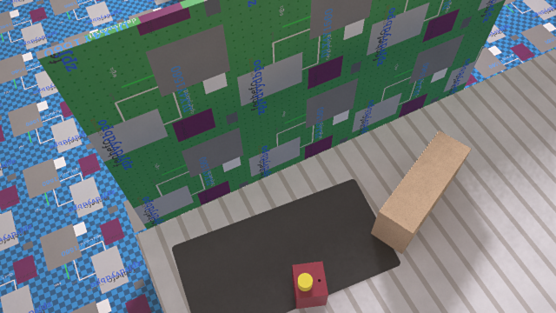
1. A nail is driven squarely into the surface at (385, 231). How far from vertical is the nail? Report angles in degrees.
90
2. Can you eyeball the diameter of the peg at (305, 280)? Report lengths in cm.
3
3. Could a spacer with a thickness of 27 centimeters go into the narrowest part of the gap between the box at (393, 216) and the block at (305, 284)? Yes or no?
No.
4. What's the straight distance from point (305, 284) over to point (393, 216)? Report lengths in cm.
23
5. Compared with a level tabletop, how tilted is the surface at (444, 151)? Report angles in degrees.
0
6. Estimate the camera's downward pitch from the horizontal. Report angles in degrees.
59
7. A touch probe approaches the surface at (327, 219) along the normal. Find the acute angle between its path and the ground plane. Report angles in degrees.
90
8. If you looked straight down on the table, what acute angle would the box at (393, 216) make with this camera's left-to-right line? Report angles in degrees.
52
